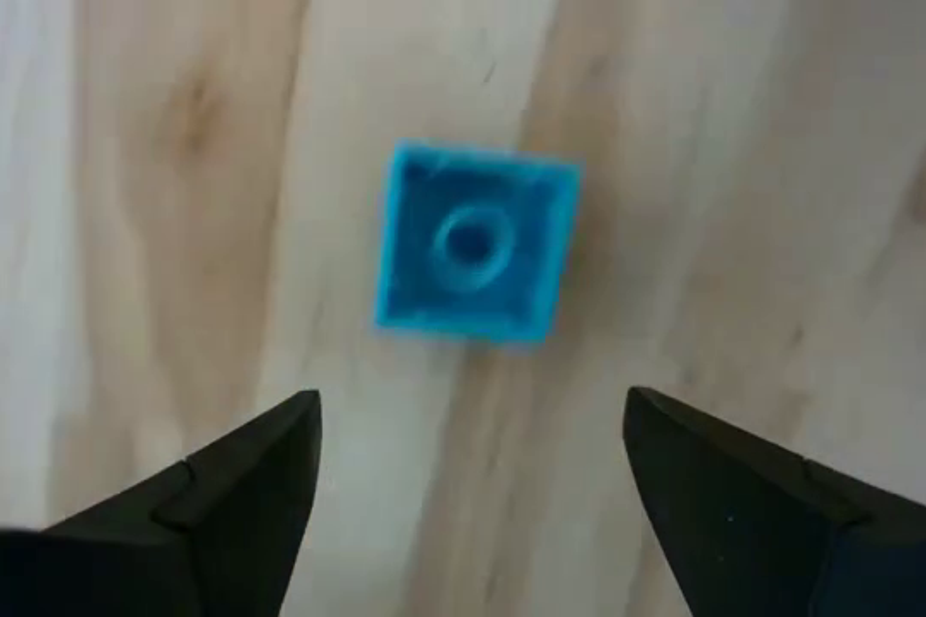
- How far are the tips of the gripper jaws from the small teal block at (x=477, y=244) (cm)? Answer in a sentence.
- The fingertips are 3.3 centimeters from the small teal block at (x=477, y=244).
